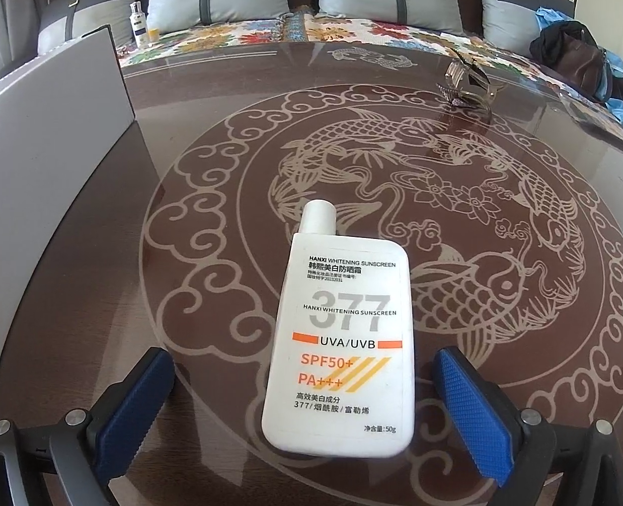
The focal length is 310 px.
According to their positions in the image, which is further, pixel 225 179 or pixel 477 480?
pixel 225 179

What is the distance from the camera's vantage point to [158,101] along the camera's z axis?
0.262 metres

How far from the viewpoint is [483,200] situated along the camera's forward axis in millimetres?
172

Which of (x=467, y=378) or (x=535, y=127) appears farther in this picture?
(x=535, y=127)

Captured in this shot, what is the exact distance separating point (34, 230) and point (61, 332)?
7.2 cm

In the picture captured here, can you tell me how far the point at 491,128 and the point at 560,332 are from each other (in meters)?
0.199

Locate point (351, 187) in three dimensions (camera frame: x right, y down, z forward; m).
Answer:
(0.023, -0.037, 0.173)

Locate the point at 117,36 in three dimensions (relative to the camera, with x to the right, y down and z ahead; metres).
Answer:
(-0.742, -0.857, 0.811)

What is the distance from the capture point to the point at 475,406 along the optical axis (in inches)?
2.97

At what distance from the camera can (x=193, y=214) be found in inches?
6.29

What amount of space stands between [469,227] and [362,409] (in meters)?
0.119

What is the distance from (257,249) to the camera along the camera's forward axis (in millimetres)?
145

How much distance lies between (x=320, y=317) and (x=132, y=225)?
0.400ft

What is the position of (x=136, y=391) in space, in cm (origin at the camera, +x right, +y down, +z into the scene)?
(-5.3, 4.2, 7.6)

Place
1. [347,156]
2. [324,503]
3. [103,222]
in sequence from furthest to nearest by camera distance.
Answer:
[347,156] → [103,222] → [324,503]

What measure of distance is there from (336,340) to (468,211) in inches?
4.64

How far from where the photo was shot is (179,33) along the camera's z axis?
78.8cm

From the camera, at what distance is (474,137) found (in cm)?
22.1

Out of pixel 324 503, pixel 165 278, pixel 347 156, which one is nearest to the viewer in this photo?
pixel 324 503

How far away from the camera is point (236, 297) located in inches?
5.09

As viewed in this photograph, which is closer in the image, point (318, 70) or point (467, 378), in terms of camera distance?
point (467, 378)

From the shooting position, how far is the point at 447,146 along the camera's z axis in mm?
208
